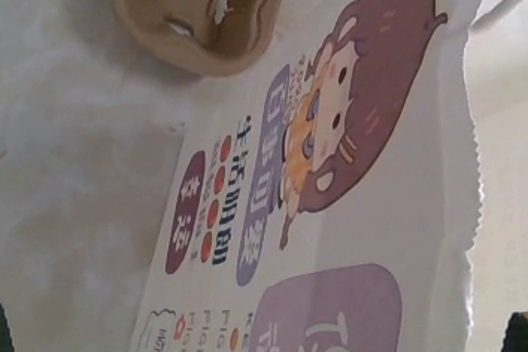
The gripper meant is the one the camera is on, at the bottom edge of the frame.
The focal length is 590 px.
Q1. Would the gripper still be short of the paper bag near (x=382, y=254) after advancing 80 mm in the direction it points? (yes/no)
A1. No

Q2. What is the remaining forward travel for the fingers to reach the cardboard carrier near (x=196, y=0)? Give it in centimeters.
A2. 33.7 cm

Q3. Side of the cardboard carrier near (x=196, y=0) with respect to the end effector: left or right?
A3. Left

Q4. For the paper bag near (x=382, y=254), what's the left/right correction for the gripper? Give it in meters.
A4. 0.029 m right

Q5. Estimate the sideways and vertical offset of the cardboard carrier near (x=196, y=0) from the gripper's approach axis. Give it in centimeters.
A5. 4.3 cm left, 3.1 cm down

